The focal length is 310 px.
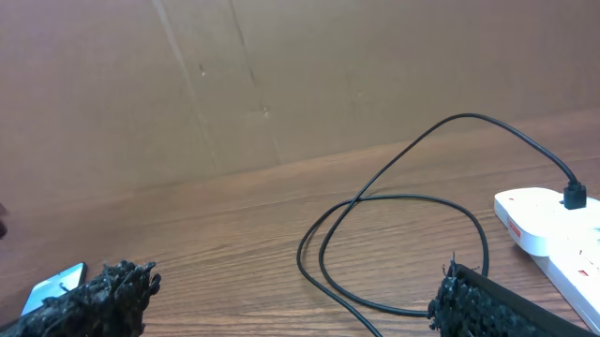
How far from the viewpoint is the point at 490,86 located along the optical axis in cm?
54.7

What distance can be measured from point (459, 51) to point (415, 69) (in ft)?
0.253

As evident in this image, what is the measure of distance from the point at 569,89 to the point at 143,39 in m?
0.790

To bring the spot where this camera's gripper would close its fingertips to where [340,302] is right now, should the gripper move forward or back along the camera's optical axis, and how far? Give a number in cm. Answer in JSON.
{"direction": "forward", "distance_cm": 20.6}

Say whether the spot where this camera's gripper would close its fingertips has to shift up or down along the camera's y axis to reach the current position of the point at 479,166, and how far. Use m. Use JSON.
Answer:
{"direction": "up", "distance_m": 0.036}

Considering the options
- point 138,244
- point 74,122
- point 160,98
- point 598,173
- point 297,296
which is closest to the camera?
point 297,296

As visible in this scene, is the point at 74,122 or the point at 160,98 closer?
the point at 160,98

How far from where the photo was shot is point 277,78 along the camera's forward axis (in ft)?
1.943

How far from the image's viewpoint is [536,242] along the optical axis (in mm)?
265

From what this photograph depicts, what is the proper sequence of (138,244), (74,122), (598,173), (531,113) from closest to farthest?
(598,173), (138,244), (531,113), (74,122)

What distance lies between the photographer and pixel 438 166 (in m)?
0.491

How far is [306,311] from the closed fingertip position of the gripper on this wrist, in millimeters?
243

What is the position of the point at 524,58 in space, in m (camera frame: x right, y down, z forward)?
(0.392, -0.188, 0.519)

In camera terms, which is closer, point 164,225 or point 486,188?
point 486,188

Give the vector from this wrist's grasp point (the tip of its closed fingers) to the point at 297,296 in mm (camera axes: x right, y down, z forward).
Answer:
(1, 106, 236)

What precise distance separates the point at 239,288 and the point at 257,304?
0.039 metres

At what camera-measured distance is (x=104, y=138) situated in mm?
703

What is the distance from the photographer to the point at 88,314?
68 mm

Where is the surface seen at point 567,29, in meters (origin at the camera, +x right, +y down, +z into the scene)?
(0.442, -0.225, 0.493)

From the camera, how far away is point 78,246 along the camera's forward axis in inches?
22.54

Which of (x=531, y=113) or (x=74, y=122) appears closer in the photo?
(x=531, y=113)

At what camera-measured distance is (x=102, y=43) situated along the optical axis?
60.4 centimetres

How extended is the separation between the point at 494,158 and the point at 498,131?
0.107 m

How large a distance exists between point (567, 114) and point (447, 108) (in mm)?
198

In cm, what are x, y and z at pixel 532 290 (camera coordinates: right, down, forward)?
(20.9, 11.0, 26.8)

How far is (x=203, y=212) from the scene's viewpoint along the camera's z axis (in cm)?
56.2

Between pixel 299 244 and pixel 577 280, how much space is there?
27.3 centimetres
